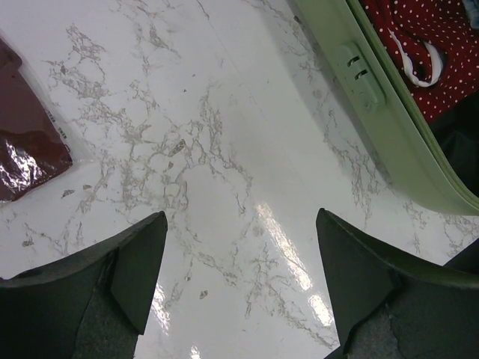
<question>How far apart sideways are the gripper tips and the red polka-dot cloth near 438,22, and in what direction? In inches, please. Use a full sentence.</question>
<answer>Taken left-right from the claw, the red polka-dot cloth near 438,22 is located 8.8 inches to the right.</answer>
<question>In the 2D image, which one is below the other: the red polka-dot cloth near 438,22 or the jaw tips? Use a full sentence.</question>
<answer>In the 2D image, the jaw tips are below the red polka-dot cloth near 438,22.</answer>
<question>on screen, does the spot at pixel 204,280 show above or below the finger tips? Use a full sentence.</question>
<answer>The spot at pixel 204,280 appears below the finger tips in the camera image.</answer>
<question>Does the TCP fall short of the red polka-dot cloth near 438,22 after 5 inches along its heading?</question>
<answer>yes</answer>
